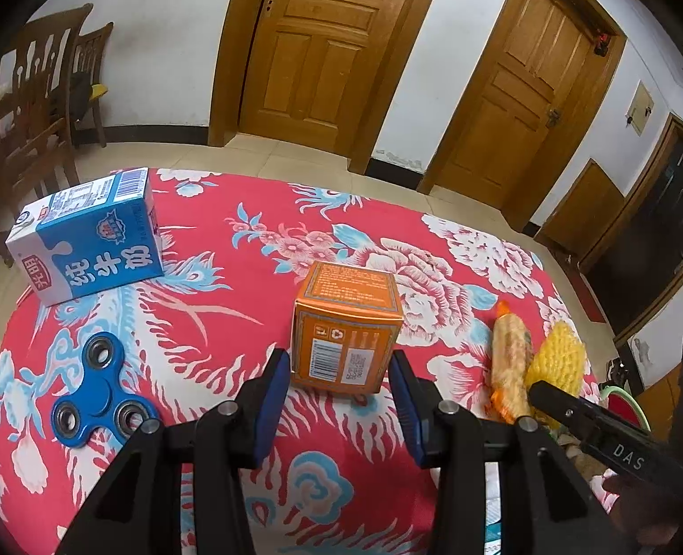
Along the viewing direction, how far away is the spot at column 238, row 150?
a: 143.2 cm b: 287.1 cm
a
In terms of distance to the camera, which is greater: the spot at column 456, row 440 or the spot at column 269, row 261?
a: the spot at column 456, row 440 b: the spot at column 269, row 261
b
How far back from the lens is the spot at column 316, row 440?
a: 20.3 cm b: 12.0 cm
b
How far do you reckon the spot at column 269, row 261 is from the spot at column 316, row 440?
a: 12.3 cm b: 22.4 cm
a
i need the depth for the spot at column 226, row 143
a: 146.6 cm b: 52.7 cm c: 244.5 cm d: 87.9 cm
a
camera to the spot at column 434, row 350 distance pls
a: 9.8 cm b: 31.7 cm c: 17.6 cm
c
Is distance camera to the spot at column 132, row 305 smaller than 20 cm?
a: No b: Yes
b
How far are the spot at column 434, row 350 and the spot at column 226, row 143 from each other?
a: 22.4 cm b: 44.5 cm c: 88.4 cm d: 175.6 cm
d
